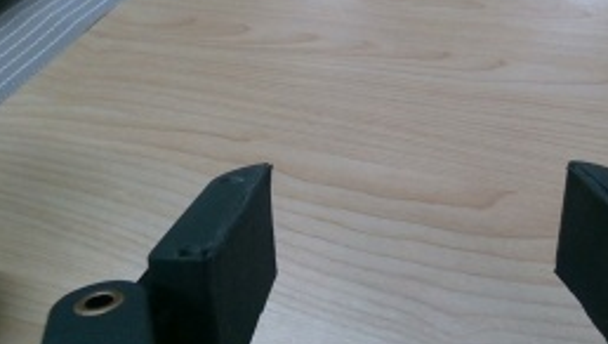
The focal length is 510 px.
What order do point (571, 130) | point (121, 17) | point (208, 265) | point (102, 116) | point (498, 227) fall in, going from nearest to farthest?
point (208, 265) → point (498, 227) → point (571, 130) → point (102, 116) → point (121, 17)

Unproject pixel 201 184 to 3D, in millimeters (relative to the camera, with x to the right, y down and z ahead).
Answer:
(-49, 6, 262)

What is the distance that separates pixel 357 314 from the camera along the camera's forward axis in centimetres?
20.3

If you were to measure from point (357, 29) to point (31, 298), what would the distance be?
0.23m

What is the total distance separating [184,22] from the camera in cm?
36.4

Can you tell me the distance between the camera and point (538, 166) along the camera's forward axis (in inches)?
9.19

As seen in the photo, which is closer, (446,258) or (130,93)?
(446,258)

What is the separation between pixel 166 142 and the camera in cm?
28.5

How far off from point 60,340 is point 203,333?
18 millimetres

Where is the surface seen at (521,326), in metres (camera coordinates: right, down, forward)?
(0.083, 0.059, 0.187)

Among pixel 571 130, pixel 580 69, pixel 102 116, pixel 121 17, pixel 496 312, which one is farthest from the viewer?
pixel 121 17

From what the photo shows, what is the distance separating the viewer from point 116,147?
29.0cm

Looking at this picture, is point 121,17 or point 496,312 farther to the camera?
point 121,17

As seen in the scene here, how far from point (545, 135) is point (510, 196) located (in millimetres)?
45

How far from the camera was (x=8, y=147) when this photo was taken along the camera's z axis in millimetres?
304

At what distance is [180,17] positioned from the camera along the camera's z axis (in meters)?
0.37

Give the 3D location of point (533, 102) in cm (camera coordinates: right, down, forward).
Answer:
(12.4, -3.8, 26.2)

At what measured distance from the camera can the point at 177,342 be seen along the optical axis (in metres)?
0.07

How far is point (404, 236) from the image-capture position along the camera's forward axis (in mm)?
222

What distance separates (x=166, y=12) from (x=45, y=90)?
0.10 metres

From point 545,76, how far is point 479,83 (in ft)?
0.12

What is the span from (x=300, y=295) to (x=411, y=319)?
0.152 feet

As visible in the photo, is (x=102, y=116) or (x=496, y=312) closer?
(x=496, y=312)
